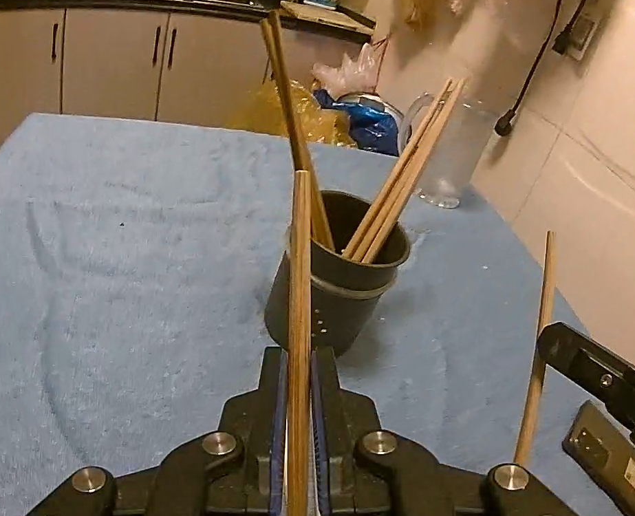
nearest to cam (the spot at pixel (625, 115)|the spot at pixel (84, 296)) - the spot at pixel (84, 296)
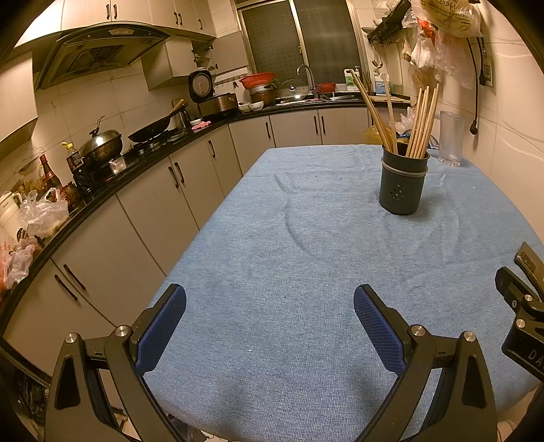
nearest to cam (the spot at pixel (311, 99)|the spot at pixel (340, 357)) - the spot at pixel (340, 357)
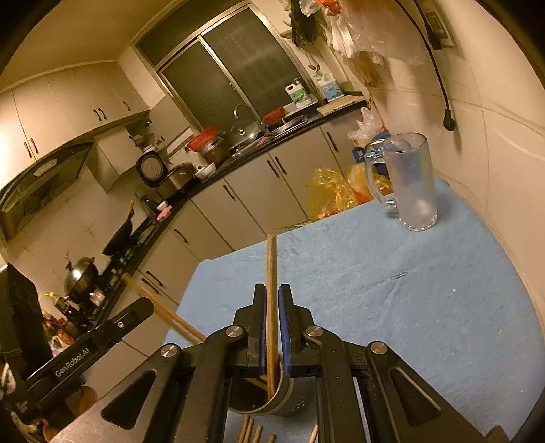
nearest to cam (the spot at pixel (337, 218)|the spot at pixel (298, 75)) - the spot at pixel (337, 218)
